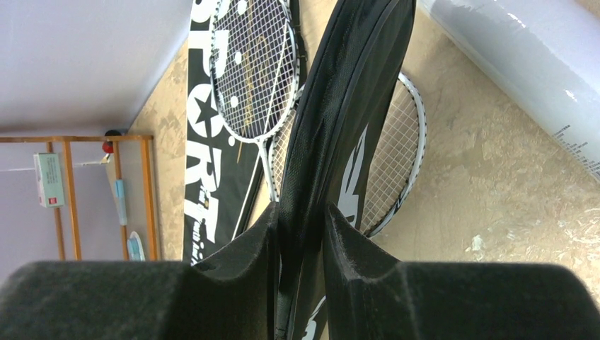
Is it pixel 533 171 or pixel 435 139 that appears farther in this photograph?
pixel 435 139

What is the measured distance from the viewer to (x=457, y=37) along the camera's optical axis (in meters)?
0.249

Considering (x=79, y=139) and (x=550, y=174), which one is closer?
(x=550, y=174)

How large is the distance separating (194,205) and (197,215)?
0.020 meters

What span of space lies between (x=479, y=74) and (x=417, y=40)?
2.76 inches

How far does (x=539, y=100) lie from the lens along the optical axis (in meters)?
0.211

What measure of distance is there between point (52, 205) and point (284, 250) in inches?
28.30

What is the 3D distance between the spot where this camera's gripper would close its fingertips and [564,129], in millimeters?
188

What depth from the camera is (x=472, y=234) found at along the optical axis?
0.295 meters

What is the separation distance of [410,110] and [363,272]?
0.928 ft

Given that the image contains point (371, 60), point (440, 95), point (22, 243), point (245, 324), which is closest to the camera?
point (245, 324)

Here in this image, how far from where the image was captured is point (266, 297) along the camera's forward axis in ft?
0.269

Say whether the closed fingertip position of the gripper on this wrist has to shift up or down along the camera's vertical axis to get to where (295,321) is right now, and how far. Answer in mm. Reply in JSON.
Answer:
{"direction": "down", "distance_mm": 52}

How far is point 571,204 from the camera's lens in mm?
246

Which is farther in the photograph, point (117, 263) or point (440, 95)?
point (440, 95)

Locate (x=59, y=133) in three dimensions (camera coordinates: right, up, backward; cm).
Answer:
(-57.7, 9.7, -70.9)

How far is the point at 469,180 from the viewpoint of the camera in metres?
0.291

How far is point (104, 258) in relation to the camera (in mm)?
822

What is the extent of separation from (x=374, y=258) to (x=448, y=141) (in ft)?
0.847

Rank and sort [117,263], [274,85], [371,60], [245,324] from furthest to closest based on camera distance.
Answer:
1. [274,85]
2. [371,60]
3. [245,324]
4. [117,263]

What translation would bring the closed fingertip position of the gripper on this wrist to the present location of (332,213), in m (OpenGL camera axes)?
(0.012, 0.000, 0.028)

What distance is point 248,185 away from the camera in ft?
1.587

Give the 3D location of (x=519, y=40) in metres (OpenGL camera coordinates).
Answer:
(0.148, 0.094, -0.210)

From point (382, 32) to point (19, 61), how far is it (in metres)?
0.630

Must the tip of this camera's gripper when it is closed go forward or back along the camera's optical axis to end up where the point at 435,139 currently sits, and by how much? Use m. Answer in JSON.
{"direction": "forward", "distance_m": 0.158}

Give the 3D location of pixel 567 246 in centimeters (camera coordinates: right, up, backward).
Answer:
(21.6, -5.8, -25.0)

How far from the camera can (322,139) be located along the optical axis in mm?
118
